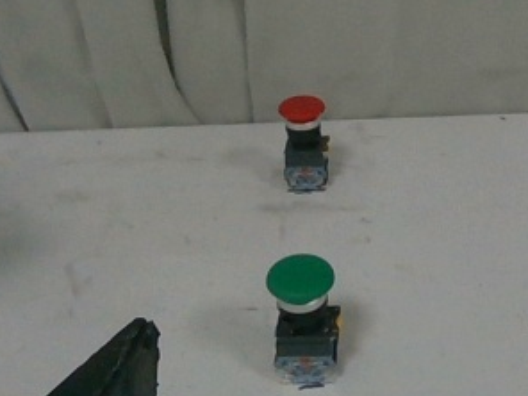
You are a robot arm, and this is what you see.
Compared with the red-capped button near (300, 109), is the green button near (300, 279) farther from the camera or closer to it?
Closer.

Given the green button near (300, 279), is the red-capped button near (300, 109) down or up from it in the picture?
Up.

I need to know whether the green button near (300, 279) is narrow enough for fingers that open to 20 mm. Is it?
No.

